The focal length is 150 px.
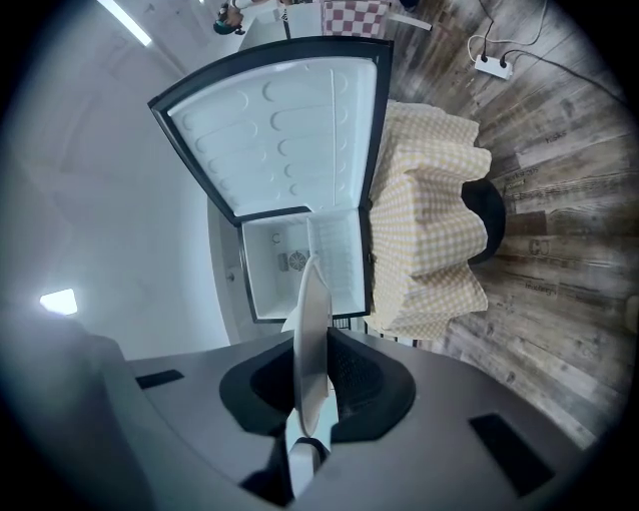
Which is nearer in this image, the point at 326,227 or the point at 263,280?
the point at 263,280

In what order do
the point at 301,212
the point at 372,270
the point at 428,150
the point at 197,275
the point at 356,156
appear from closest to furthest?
the point at 428,150, the point at 356,156, the point at 301,212, the point at 372,270, the point at 197,275

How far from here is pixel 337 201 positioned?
0.402 meters

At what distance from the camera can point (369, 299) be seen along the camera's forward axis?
52.9cm

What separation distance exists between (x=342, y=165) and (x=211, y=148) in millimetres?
302

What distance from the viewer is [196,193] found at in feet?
4.631

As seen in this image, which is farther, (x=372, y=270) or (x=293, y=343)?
(x=372, y=270)

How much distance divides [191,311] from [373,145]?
7.604ft

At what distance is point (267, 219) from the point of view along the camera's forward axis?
0.505 metres

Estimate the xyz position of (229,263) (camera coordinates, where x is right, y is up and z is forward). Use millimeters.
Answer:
(-1791, -148, 2779)

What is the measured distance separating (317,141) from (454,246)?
0.355 meters

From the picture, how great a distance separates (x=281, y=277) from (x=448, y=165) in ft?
2.395

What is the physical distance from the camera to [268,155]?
29.6cm

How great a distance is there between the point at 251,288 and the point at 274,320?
14.9cm

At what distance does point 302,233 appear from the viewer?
0.705 meters

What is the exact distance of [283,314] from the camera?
21.84 inches

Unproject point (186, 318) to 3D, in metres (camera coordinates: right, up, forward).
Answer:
(-1.745, -0.822, 1.533)

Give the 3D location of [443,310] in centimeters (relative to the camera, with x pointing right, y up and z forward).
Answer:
(31.4, -13.8, 31.1)

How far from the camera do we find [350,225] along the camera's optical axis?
607 millimetres

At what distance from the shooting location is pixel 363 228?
19.69 inches

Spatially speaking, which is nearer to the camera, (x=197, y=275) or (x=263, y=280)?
(x=263, y=280)

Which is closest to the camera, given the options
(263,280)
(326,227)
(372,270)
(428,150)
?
(428,150)

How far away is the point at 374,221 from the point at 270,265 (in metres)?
0.493
